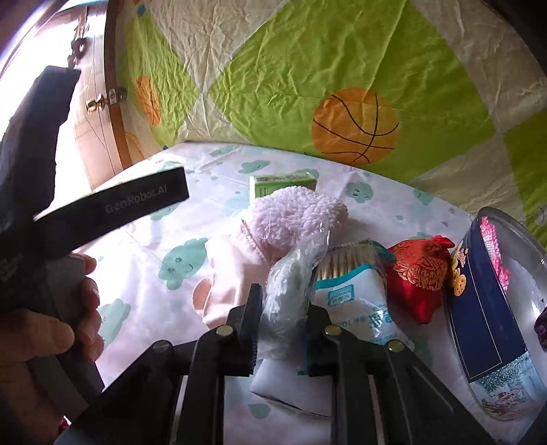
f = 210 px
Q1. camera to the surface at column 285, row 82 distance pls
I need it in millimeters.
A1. It's roughly 284 mm from the lens.

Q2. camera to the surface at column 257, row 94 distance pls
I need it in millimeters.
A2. It's roughly 321 mm from the lens.

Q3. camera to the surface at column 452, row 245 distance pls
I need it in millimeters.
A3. It's roughly 171 mm from the lens.

